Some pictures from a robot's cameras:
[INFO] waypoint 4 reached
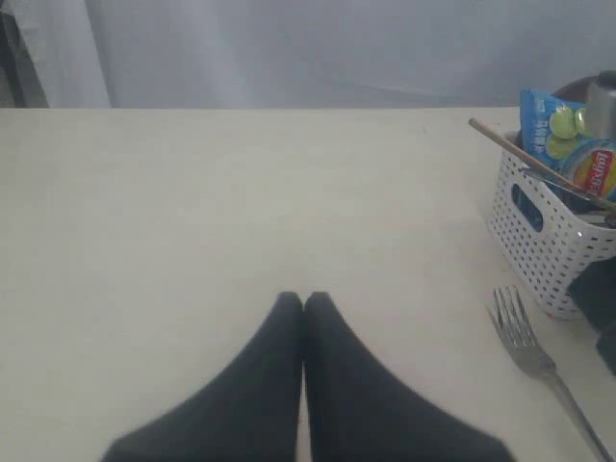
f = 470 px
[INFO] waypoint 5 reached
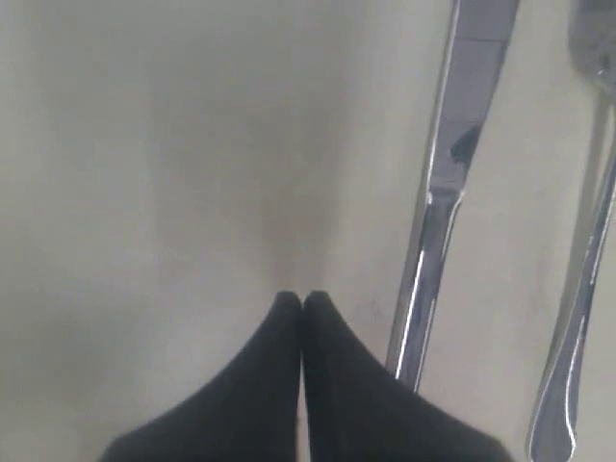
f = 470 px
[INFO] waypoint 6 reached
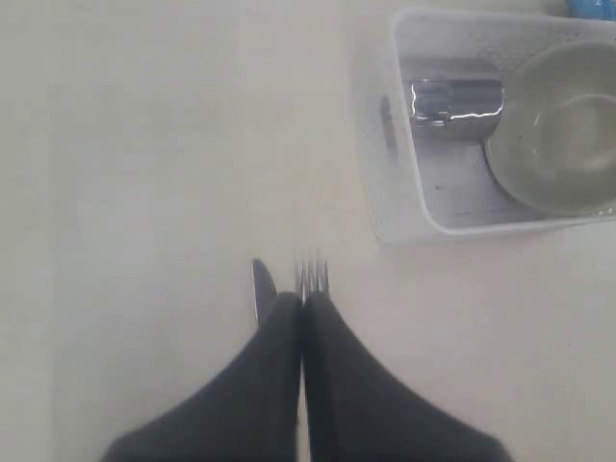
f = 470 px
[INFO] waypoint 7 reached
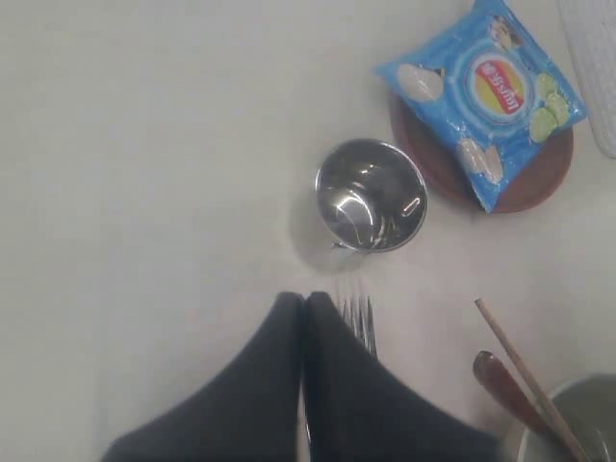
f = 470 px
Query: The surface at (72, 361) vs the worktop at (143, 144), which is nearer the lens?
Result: I'd say the surface at (72, 361).
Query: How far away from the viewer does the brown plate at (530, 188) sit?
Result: Estimated at 37cm.
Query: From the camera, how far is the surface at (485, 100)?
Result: Its depth is about 35cm.
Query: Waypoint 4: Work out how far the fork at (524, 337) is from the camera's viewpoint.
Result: About 35cm from the camera.
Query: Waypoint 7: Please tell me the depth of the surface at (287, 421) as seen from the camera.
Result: 6cm or so.
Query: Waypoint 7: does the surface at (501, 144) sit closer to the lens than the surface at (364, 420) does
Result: No.
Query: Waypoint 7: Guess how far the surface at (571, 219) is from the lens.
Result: 39cm from the camera.
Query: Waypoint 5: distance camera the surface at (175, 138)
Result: 12cm from the camera.
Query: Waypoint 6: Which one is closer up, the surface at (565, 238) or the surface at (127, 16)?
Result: It looks like the surface at (127, 16) is nearer.
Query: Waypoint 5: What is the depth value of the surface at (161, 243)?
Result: Roughly 13cm from the viewpoint.
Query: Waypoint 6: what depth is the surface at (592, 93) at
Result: Close to 36cm.
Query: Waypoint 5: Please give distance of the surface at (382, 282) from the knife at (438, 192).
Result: Roughly 3cm in a straight line.
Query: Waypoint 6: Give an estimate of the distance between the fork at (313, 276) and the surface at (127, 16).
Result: Roughly 23cm.
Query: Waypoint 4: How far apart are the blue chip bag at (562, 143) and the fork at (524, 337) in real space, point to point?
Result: It's about 15cm.
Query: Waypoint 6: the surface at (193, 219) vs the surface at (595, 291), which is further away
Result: The surface at (595, 291) is more distant.
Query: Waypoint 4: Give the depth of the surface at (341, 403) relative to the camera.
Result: I'd estimate 7cm.
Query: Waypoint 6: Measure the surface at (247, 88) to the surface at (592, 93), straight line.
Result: My estimate is 26cm.
